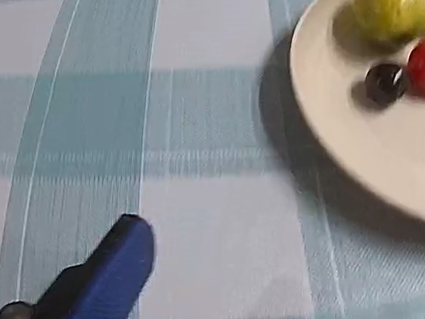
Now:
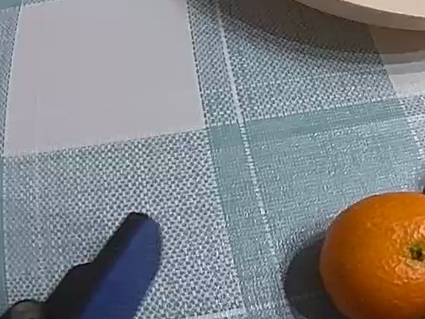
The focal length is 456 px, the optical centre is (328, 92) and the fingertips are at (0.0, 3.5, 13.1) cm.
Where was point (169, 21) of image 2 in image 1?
[280, 212]
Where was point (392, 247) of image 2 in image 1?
out of view
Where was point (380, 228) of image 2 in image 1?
out of view
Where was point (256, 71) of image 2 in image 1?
[355, 263]
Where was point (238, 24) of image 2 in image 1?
[339, 218]
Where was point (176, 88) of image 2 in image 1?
[289, 276]
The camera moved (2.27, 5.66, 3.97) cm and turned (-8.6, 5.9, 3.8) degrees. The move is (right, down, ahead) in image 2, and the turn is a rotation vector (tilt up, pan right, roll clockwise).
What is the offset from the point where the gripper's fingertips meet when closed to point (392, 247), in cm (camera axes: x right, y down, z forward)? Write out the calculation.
In image 1: out of view, so can't triangulate
Estimated depth ≈ 11.2 cm
Right of the camera ≈ 1.7 cm
Down from the camera ≈ 4.0 cm
From the fingertips = (right, down, depth) − fingertips = (1.7, 4.0, 11.2) − (0.0, 3.5, 13.1) = (1.7, 0.5, -1.9) cm
Between the fingers? yes
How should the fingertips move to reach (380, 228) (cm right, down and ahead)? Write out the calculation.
In image 1: out of view, so can't triangulate
Estimated depth ≈ 11.5 cm
Right of the camera ≈ 1.4 cm
Down from the camera ≈ 3.6 cm
From the fingertips = (right, down, depth) − fingertips = (1.4, 3.6, 11.5) − (0.0, 3.5, 13.1) = (1.4, 0.1, -1.6) cm
Between the fingers? yes
